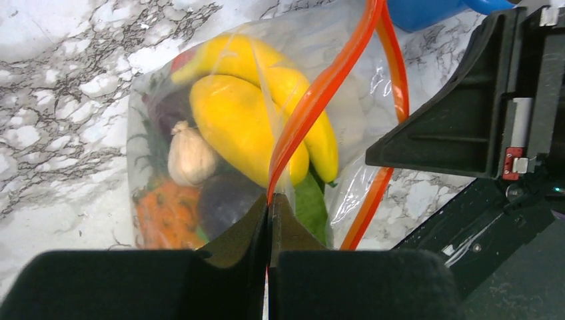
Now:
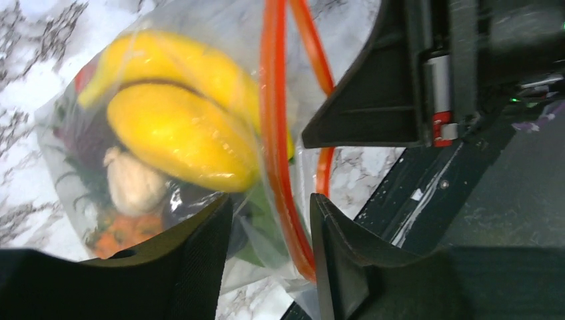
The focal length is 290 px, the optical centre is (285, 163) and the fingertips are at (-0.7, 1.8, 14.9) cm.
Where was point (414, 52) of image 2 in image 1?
[499, 92]
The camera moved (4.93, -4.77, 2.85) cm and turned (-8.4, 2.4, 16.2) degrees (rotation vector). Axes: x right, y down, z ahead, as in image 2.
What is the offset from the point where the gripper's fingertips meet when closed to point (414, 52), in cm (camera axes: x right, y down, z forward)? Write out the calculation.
In image 1: (499, 92)
Lens distortion: small
Corrected for the turn = (499, 92) rotated by (8.4, -2.4, -16.2) degrees = (459, -10)
Disparity in y = -10 − 52 = -62 px
Pixels from centre = -10 − 163 = -173 px
Depth = (focal length × move down − pixels from centre × move ahead) / disparity = (290 × (-4.77) − (-173) × 2.85) / (-62) = (-1383.3 − (-493.05)) / (-62) = -890.25 / (-62) = 14.4 cm
Right of the camera = (x − centre x) × depth / focal length = (414 − 285) × 14.4 / 290 = 6.4 cm
Down from the camera = (y − centre y) × depth / focal length = (52 − 163) × 14.4 / 290 = -5.5 cm
From the fingertips = (right, down, depth) − fingertips = (6.4, -5.5, 14.4) − (-0.7, 1.8, 14.9) = (7.1, -7.3, -0.5) cm
Would closing now pinch that exact spot? no
